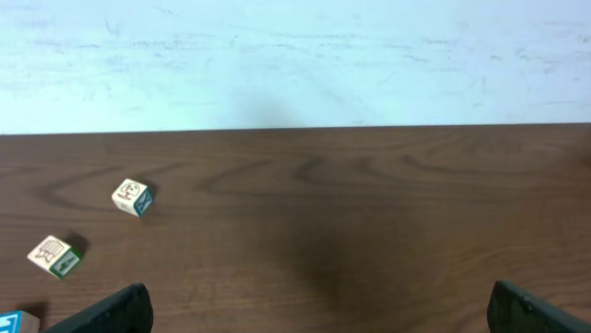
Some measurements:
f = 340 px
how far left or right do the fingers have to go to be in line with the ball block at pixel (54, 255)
27.6 centimeters left
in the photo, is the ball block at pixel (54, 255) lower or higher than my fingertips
higher
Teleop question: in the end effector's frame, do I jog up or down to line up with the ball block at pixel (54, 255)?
down
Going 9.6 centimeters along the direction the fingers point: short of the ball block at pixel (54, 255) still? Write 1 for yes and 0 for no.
1
